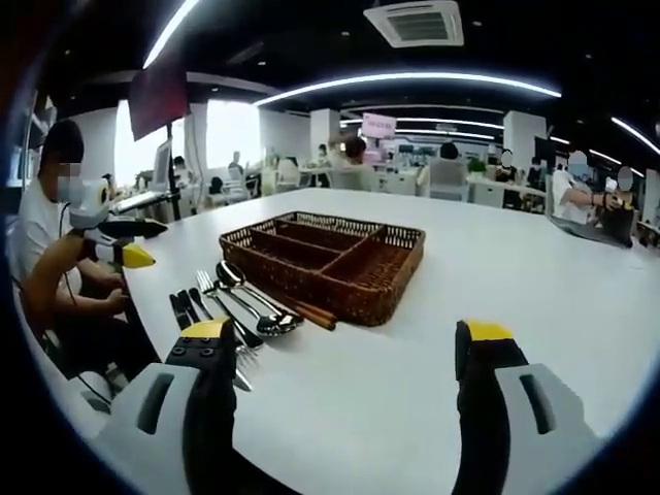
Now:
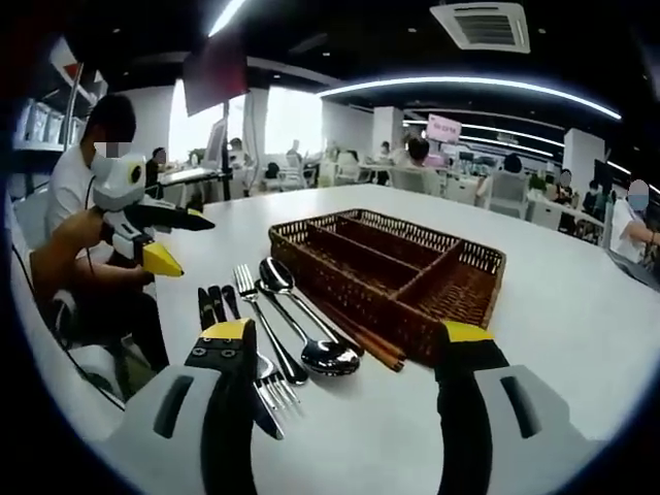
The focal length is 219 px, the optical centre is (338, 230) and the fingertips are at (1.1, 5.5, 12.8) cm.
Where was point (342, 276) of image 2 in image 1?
[280, 264]
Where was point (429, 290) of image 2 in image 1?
[357, 269]
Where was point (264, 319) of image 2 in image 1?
[225, 307]
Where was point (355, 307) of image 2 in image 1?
[293, 288]
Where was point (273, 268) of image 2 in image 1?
[227, 269]
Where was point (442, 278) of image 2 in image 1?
[370, 259]
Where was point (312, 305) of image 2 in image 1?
[261, 291]
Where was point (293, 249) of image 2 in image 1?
[240, 250]
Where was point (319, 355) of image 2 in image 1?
[268, 324]
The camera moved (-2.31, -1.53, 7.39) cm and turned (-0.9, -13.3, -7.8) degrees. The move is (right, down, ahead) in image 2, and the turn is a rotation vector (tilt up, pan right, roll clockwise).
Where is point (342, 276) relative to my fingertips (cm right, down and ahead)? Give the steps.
Match in image 1: (280, 264)
Lens distortion: small
Without the rotation = (280, 264) rotated by (0.9, 13.3, 7.8) degrees = (328, 255)
Shift in y = 255 - 276 = -21 px
Pixels from centre = 255 - 230 = 25 px
Depth = (focal length * move down - pixels from centre * move ahead) / shift = (219 * (-1.53) - 25 * 7.39) / (-21) = (-335.07 - 184.75) / (-21) = -519.82 / (-21) = 24.8 cm
Right of the camera = (x - centre x) * depth / focal length = (342 - 338) * 24.8 / 219 = 0.5 cm
Down from the camera = (y - centre y) * depth / focal length = (276 - 230) * 24.8 / 219 = 5.2 cm
From the fingertips = (right, down, depth) - fingertips = (0.5, 5.2, 24.8) - (1.1, 5.5, 12.8) = (-0.6, -0.3, 12.0) cm
Is that point where the fingertips would close? no
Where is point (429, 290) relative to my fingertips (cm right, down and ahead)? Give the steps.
Match in image 1: (357, 269)
Lens distortion: too large to triangulate
Estimated depth: about 28.6 cm
Right of the camera: about 12.9 cm
Down from the camera: about 8.5 cm
From the fingertips = (right, down, depth) - fingertips = (12.9, 8.5, 28.6) - (1.1, 5.5, 12.8) = (11.8, 3.0, 15.8) cm
Is that point where the fingertips would close? no
